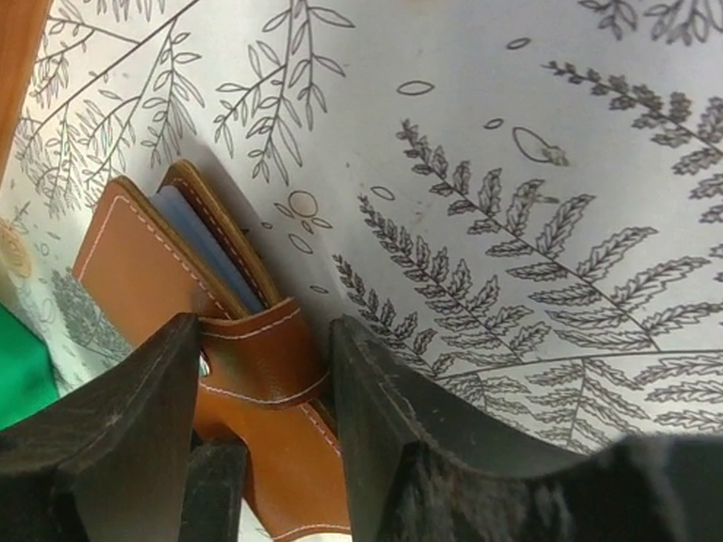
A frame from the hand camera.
Estimate depth: pixel [282, 382]. Answer: 14.2 cm
Range to pixel [232, 2]? Answer: 12.4 cm
So how far away from us is pixel [558, 367] in this picture? Answer: 12.3 cm
So how far away from us is pixel [221, 325] in this picture? Answer: 14.0 cm
